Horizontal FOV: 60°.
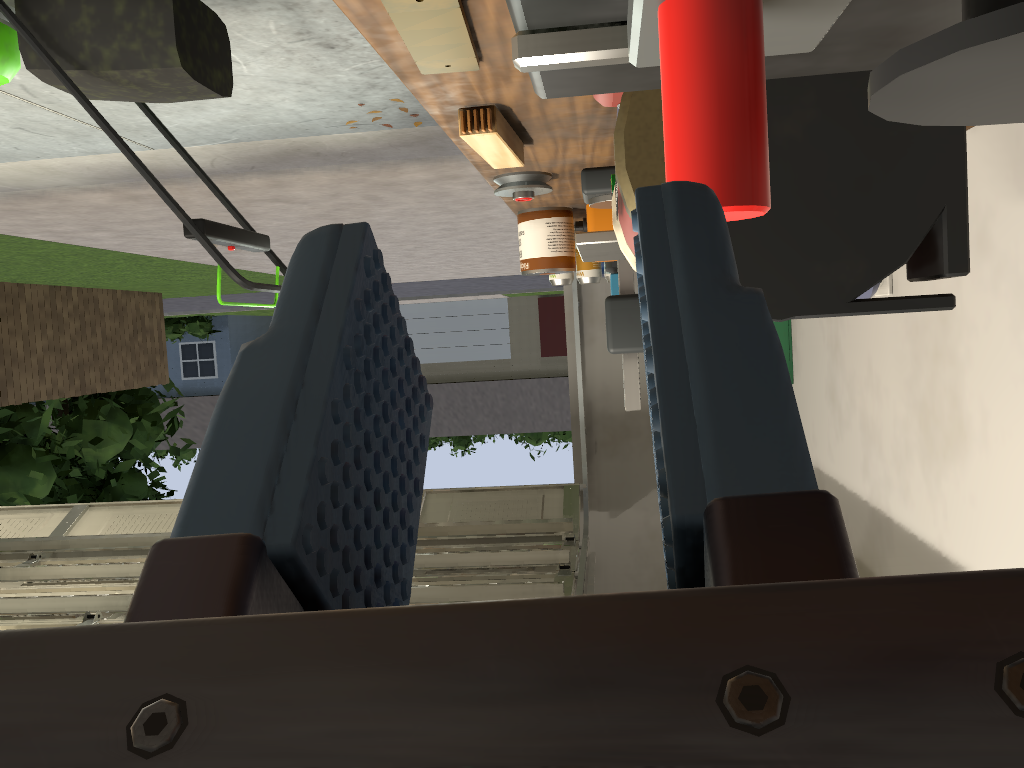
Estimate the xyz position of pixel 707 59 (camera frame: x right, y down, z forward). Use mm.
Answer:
(33, -54, 149)

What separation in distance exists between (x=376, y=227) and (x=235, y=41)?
19.431 ft

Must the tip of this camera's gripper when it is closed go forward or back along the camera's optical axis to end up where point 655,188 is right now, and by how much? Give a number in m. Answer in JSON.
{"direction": "back", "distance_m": 0.018}

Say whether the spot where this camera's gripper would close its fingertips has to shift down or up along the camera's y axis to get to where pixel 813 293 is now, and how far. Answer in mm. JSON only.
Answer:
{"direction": "up", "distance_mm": 33}

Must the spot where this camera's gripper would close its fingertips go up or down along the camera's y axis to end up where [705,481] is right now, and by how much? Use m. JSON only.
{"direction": "down", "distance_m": 0.020}

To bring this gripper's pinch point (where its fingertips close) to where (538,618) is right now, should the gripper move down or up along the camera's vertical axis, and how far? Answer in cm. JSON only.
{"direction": "down", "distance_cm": 2.9}

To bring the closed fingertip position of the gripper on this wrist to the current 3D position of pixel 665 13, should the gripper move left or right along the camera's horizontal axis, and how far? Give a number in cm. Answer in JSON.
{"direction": "right", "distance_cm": 2.5}

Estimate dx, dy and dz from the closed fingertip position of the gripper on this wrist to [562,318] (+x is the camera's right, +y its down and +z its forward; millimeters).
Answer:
(1730, -2234, 30512)

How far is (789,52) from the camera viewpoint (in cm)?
19.2

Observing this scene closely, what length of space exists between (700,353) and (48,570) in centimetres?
497.4

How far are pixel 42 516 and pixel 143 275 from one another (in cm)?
887.2

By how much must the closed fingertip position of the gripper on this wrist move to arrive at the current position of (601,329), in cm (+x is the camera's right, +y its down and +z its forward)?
(50.2, -29.6, 489.9)

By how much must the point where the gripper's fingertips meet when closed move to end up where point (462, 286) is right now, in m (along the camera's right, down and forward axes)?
(-1.220, -2.388, 21.866)

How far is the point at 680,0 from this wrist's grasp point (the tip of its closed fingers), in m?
0.063

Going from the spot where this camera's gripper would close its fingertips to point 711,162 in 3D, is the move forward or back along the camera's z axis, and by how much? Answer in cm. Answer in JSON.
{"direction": "forward", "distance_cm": 2.0}

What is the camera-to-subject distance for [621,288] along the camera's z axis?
137.5cm

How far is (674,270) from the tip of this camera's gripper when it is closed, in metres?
0.034

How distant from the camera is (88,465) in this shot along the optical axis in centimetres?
1681.7

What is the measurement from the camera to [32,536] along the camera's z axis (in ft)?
16.655

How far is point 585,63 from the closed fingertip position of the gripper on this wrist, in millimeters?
98
